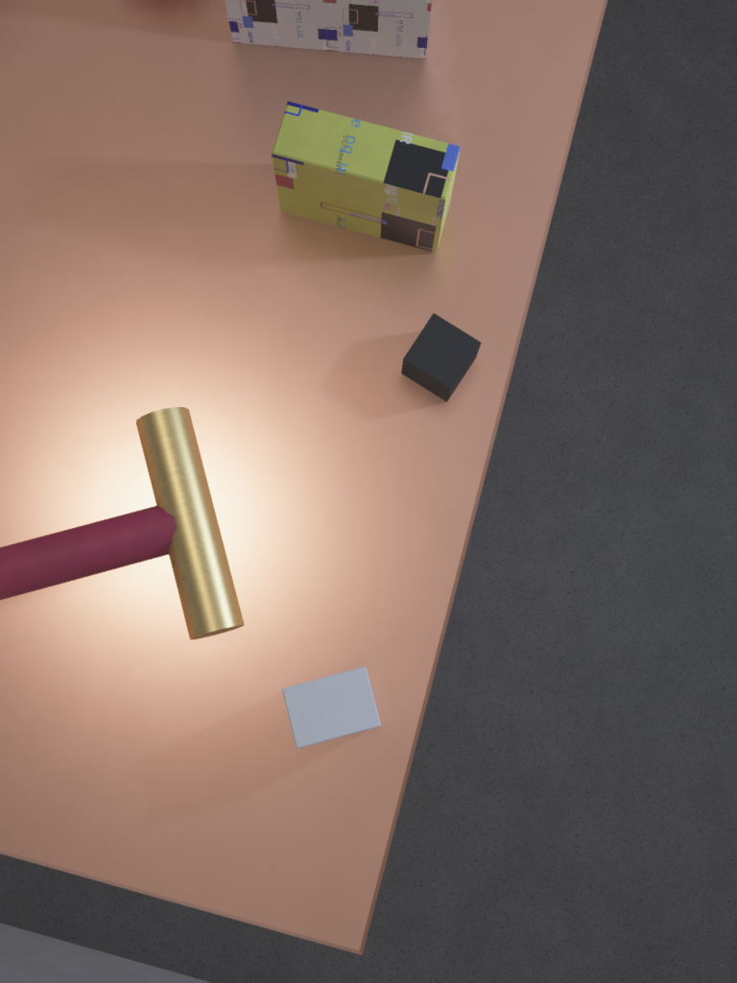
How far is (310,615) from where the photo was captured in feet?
1.951

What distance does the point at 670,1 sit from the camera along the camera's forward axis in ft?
5.312

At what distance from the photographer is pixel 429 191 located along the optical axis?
558 millimetres

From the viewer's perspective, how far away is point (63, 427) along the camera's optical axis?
1.999ft

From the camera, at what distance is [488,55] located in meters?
0.644

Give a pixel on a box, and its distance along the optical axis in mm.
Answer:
(364,176), 559 mm

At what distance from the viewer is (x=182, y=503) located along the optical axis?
0.577m

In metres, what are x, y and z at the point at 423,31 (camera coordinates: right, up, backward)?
(0.028, 0.235, -0.616)

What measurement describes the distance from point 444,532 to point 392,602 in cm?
4.4

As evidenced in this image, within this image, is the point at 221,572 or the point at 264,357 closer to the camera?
the point at 221,572

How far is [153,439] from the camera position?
58.3 cm

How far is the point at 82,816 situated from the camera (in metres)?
0.578

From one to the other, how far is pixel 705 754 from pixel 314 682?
103.1 centimetres

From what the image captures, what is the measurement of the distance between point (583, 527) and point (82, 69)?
3.261 feet

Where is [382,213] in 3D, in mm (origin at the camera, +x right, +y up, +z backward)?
(7, 136, -594)

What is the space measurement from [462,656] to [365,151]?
3.242 ft

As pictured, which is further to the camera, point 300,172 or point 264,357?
point 264,357

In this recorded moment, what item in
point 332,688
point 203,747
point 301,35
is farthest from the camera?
point 301,35

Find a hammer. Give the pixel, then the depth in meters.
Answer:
(146, 535), 0.575 meters
